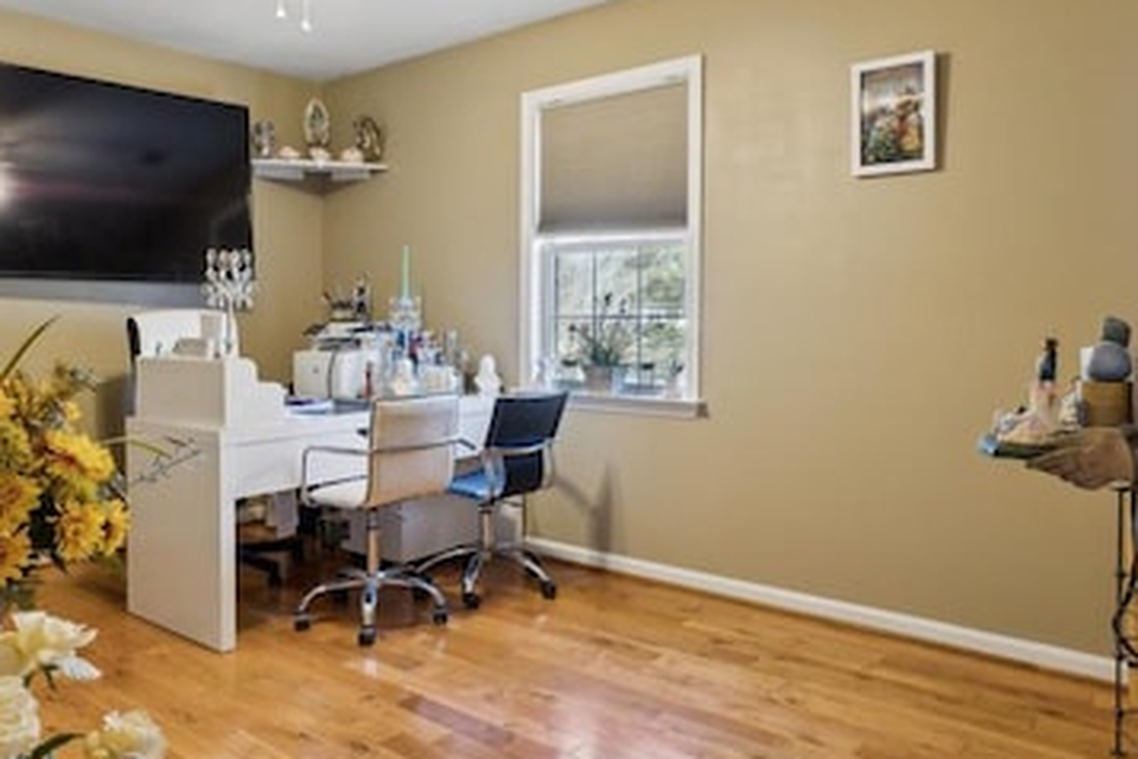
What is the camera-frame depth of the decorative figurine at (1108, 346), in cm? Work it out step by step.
Edge pixels: (1109, 316), (1109, 382)
Real size across the line of sight: about 9.9 cm
Apparent size = 382 - 316 = 66 px
Focal length: about 850 px
Depth = focal length * real size / apparent size = 850 * 9.9 / 66 = 127.5 cm
